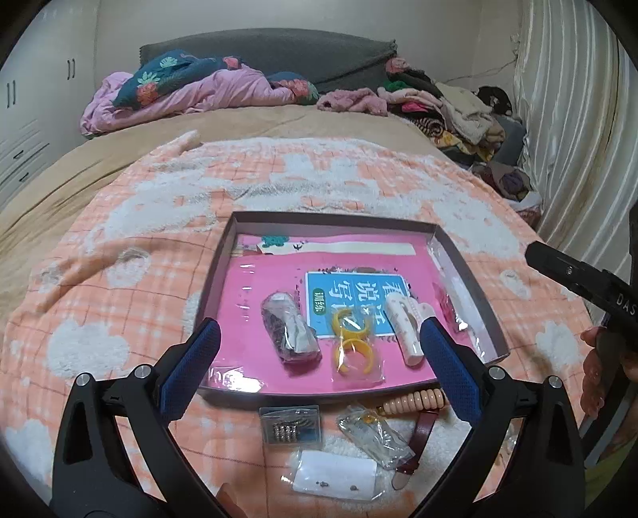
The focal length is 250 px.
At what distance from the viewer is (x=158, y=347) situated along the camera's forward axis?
0.19m

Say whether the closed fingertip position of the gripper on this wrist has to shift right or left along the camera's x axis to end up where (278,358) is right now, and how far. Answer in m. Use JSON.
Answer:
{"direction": "left", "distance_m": 0.036}

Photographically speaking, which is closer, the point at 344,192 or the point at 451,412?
the point at 451,412

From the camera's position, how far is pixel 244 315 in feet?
0.77

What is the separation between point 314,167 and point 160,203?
0.34 meters

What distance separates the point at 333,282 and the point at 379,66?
79.33 inches

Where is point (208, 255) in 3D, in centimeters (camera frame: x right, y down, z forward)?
(-13.8, 0.2, 28.8)

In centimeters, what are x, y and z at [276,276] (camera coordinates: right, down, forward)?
(-4.7, 2.6, 27.8)

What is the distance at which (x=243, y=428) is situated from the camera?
0.509 feet

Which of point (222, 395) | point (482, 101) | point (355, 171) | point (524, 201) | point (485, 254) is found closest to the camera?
point (222, 395)

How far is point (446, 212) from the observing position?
0.46 m

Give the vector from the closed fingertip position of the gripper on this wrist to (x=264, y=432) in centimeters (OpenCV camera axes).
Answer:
(-4.0, 9.7, 1.2)

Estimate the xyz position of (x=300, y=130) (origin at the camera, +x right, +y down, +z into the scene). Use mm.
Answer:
(-65, -435, 793)

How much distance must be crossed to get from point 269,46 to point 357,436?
2.14 meters

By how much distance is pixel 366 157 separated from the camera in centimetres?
63.0

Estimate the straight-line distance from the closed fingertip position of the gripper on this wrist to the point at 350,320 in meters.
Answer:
0.11

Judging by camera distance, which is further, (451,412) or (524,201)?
(524,201)

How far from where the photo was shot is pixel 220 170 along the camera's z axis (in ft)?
1.56

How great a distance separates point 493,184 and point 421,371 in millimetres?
1522

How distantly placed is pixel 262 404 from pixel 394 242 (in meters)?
0.28

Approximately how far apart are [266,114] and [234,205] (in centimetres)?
84.7

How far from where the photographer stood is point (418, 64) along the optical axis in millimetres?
1495

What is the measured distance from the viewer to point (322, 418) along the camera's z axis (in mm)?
171

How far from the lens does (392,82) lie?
1485mm

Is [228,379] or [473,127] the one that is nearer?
[228,379]

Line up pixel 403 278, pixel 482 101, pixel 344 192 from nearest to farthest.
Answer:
pixel 403 278 < pixel 344 192 < pixel 482 101

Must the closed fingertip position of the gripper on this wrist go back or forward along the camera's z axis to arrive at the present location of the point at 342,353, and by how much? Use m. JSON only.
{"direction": "forward", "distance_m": 0.072}
